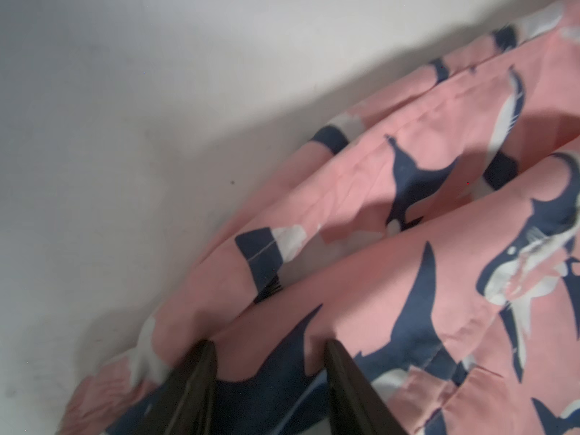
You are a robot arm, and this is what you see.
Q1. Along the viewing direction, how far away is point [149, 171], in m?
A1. 0.092

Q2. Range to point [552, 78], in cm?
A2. 14.7

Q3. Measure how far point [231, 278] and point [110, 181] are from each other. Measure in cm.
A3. 5.7

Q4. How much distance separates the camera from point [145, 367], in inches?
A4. 3.1

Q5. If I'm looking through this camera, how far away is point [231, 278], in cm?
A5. 8.4

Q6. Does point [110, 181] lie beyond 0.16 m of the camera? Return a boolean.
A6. False

